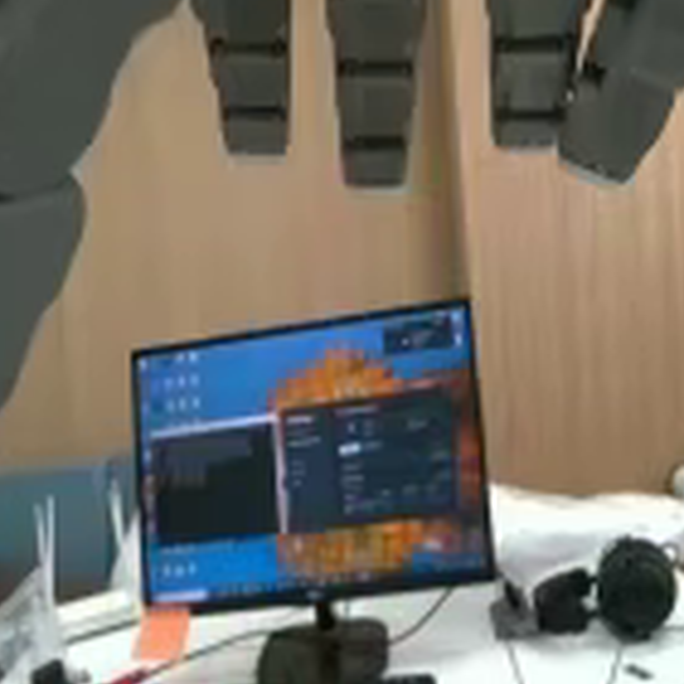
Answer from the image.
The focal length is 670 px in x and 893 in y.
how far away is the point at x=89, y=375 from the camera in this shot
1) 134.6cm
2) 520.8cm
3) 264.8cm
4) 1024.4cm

3

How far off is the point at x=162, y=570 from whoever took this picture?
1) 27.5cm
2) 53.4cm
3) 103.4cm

3

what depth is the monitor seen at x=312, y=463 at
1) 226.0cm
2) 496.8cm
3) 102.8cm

3

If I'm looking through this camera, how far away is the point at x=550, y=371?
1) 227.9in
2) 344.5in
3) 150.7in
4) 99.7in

4

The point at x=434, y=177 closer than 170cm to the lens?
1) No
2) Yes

1

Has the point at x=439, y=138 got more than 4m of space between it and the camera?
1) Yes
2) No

2

